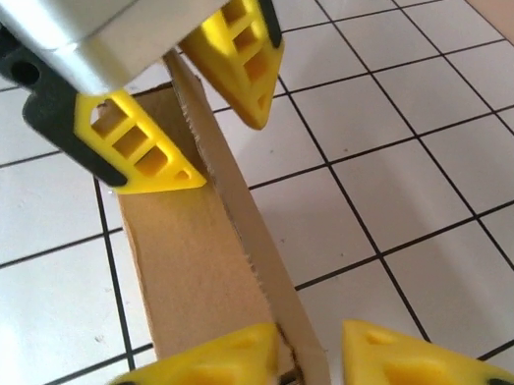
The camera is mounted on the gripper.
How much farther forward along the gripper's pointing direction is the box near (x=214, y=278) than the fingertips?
4.7cm
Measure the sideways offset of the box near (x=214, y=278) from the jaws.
3.4cm left
